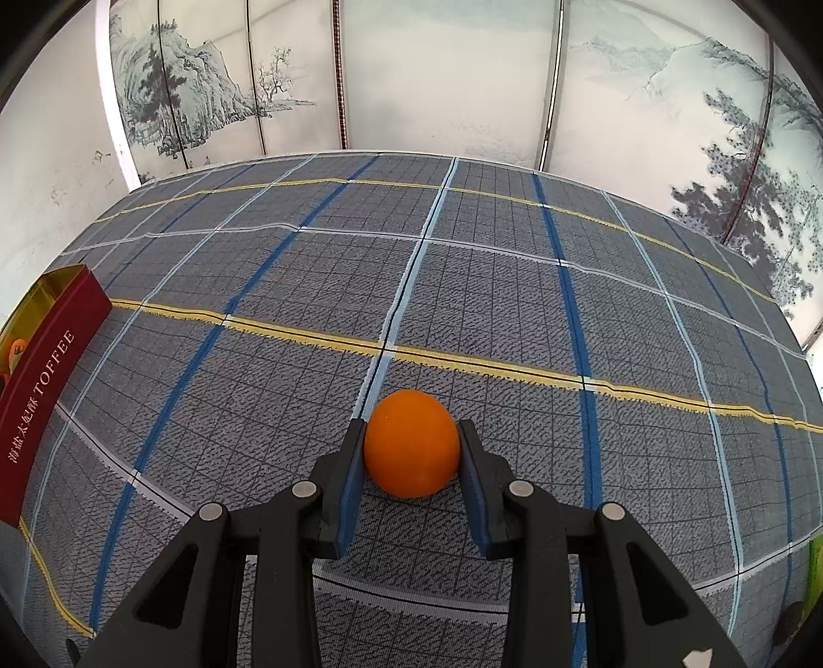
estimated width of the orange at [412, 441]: 3 centimeters
